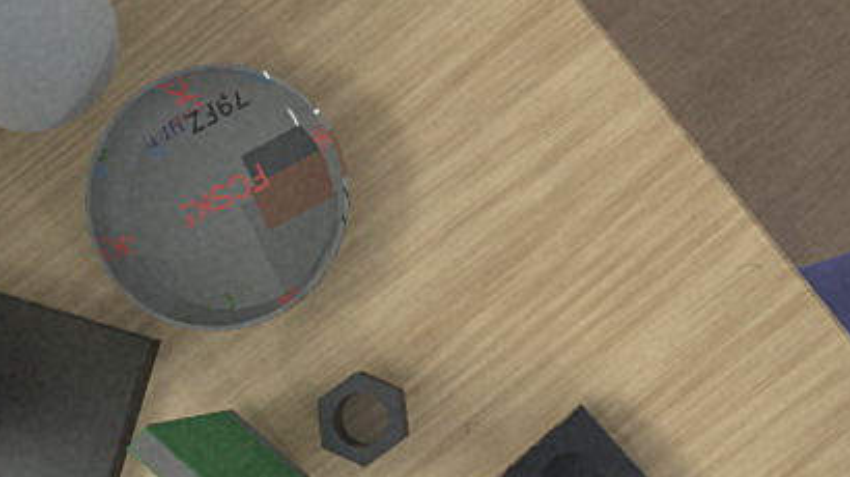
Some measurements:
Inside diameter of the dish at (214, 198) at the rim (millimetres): 81
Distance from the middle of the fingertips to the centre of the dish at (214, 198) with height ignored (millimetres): 117
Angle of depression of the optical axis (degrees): 80
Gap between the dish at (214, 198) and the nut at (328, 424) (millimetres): 28
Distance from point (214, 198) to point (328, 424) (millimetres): 84
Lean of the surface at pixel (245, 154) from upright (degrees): 90
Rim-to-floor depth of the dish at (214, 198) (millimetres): 13
